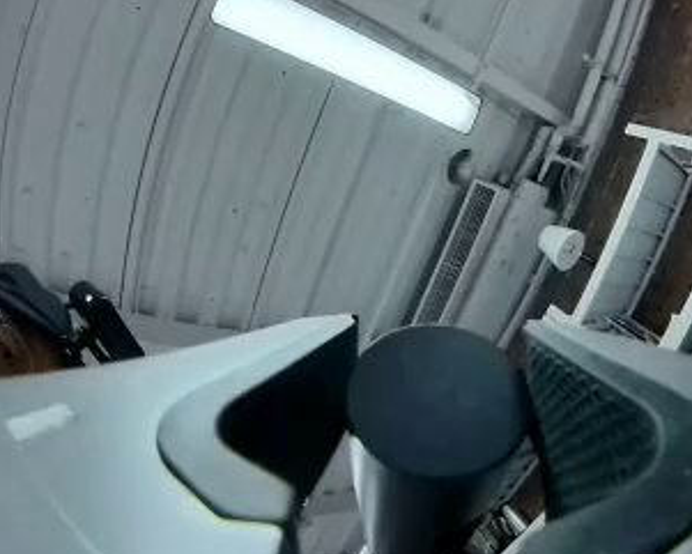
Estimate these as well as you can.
the spot at pixel (578, 8) distance from lens (m): 1.47
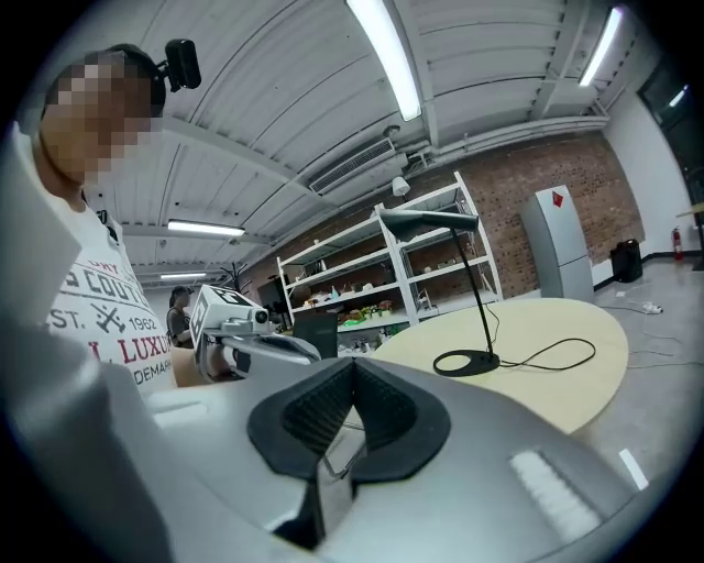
the spot at pixel (306, 196) distance from lens (m): 2.62
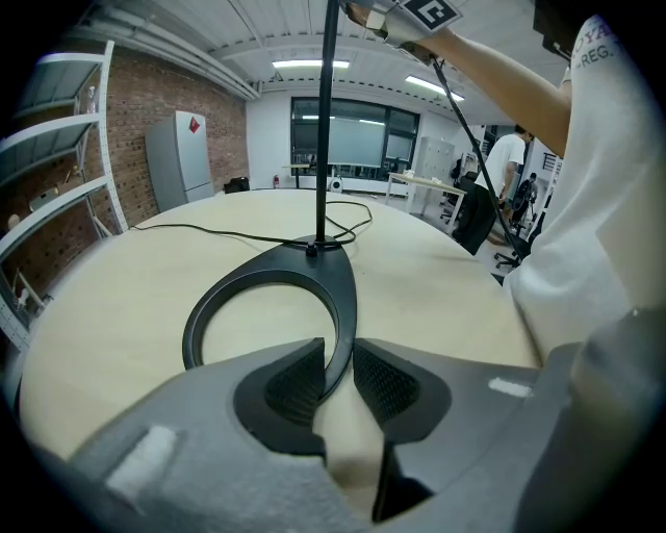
the spot at pixel (281, 130) distance from lens (m): 3.22
